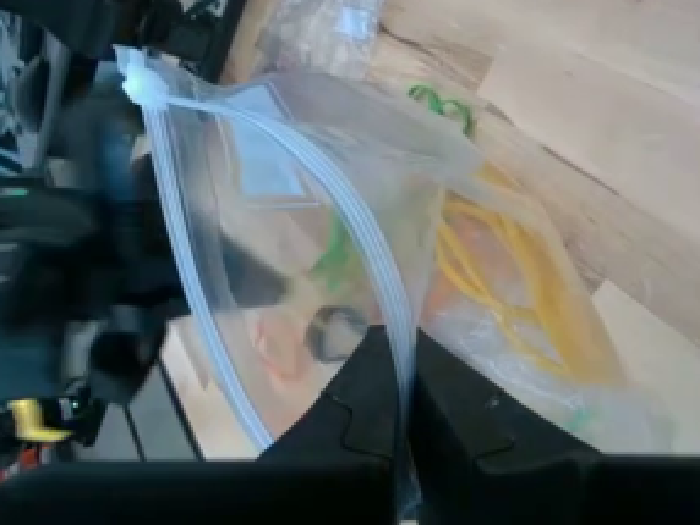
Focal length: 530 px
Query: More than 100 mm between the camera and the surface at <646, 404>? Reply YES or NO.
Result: YES
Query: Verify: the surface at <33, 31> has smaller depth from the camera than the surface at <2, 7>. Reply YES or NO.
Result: NO
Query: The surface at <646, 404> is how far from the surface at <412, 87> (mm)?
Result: 245 mm
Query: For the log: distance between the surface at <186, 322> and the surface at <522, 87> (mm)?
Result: 461 mm
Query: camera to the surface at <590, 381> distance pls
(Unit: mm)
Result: 266 mm
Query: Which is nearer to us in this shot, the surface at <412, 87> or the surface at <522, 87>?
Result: the surface at <522, 87>
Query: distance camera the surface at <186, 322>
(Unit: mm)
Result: 621 mm
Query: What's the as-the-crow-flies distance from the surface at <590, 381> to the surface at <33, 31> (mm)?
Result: 1003 mm
